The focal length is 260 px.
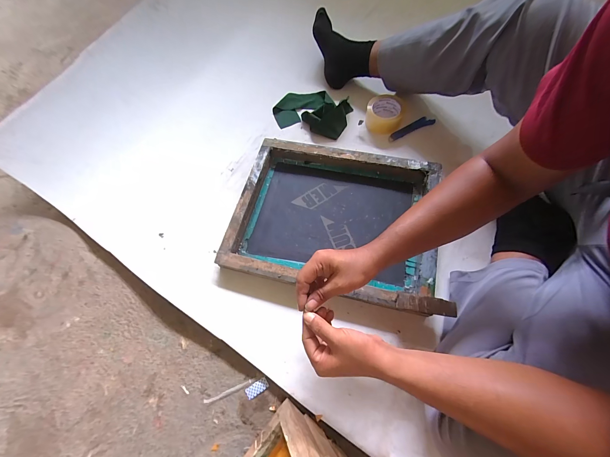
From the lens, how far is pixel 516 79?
49.9 centimetres

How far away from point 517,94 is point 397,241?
0.416m

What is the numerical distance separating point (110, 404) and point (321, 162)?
0.688 meters

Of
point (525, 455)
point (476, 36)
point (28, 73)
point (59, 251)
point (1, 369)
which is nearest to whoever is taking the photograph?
point (525, 455)

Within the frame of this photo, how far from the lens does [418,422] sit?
0.445 m

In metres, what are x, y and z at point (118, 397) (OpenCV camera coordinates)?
(-0.374, 0.339, 0.514)

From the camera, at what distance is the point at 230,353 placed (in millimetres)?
525

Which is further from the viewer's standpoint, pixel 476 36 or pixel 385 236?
pixel 476 36

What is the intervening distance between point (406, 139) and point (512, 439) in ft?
1.999

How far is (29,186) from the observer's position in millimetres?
683

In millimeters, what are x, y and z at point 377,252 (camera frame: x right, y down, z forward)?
(111, 37, 390)

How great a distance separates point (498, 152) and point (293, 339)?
0.471 meters

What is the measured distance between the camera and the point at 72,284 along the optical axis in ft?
2.020

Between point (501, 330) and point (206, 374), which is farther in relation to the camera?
point (206, 374)

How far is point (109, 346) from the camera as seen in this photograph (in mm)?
557

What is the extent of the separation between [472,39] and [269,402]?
814mm

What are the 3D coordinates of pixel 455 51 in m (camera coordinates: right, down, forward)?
(0.315, -0.371, 0.537)

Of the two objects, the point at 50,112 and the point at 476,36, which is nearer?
the point at 476,36

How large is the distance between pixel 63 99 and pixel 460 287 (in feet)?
3.765

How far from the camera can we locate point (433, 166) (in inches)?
23.70

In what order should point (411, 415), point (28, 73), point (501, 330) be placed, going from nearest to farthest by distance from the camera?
point (501, 330), point (411, 415), point (28, 73)

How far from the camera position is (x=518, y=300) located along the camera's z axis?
0.429 metres

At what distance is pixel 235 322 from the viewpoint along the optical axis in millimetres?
541
